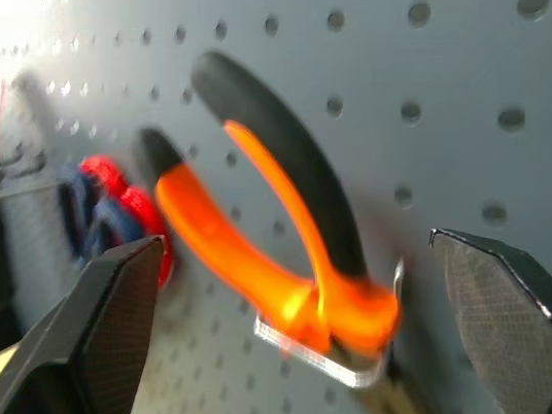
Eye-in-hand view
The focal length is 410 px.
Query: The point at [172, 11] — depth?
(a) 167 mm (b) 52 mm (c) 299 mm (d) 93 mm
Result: a
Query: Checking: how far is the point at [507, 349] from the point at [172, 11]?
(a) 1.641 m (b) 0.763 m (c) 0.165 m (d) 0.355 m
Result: c
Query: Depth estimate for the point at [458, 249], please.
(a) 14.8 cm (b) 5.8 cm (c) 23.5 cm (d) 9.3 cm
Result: d
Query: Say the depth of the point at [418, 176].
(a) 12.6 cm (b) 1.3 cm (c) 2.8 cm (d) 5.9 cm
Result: a
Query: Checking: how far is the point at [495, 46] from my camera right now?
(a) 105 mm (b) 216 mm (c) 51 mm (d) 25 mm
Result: a
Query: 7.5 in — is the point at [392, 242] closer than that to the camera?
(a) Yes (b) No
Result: a
